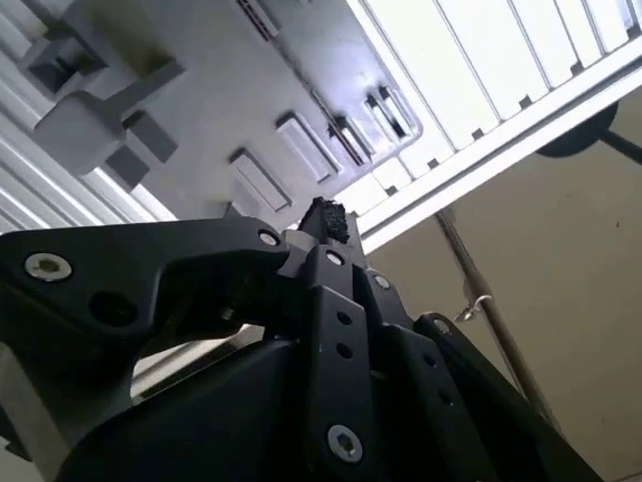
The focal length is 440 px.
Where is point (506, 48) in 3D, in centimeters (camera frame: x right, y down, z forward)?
(13.2, -13.7, 31.4)

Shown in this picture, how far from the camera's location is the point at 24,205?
37.5 cm

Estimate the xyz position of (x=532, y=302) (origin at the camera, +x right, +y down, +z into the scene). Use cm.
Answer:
(70.6, 20.4, 147.3)

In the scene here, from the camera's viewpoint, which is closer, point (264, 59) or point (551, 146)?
point (264, 59)

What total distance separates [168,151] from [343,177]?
13.4 centimetres

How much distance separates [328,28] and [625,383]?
195.4cm

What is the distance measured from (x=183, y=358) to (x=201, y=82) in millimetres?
292

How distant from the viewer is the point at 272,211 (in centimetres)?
36.2

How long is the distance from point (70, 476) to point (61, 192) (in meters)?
0.378

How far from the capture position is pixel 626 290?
1.450m

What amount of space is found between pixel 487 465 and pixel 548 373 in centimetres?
186.1

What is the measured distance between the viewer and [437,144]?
0.352 meters

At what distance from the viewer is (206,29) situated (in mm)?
301

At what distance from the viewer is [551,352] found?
1603mm

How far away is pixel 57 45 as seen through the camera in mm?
283

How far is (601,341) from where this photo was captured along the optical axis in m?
1.574

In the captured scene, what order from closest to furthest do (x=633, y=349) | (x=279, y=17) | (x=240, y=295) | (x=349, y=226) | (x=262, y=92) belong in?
(x=240, y=295), (x=349, y=226), (x=279, y=17), (x=262, y=92), (x=633, y=349)

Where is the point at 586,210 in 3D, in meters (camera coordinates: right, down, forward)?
(0.775, -0.090, 1.289)

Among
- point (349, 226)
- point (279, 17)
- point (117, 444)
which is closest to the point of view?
point (117, 444)

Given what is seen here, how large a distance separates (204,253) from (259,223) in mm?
26

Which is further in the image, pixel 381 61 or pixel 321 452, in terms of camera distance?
pixel 381 61

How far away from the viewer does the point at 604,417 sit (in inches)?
71.36

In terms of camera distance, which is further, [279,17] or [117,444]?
[279,17]
